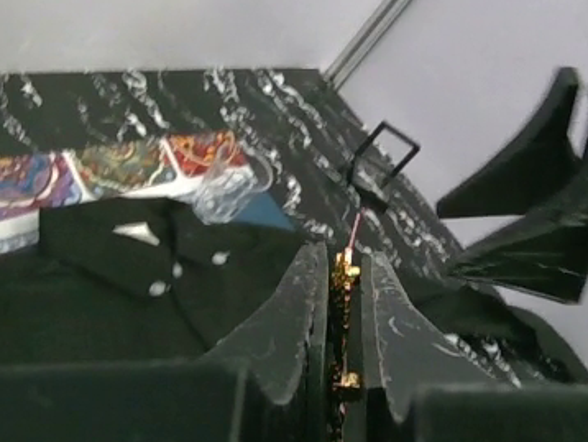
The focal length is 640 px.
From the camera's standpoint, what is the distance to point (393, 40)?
39.91 inches

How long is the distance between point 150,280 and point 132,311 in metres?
0.029

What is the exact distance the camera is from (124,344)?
0.510m

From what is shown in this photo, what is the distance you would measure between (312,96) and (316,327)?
89.7 cm

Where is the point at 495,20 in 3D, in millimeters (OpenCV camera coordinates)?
(296, -295, 904)

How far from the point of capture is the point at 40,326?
481mm

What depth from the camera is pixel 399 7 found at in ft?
3.206

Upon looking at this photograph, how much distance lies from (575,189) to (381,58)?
29.87 inches

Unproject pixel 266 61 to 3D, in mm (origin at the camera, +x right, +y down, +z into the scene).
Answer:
(-39, -235, 938)

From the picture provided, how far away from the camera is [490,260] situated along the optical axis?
0.357 m

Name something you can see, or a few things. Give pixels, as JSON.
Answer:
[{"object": "tiny golden leaf-shaped brooch", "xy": [340, 329]}]

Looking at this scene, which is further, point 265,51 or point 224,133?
point 265,51

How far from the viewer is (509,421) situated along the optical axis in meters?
0.040

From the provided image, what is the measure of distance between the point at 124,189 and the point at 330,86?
49.1 centimetres

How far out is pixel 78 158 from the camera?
2.068 ft

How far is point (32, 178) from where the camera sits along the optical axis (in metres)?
0.588

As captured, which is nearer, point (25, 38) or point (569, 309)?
point (25, 38)

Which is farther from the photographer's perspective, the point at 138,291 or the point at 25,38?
the point at 25,38
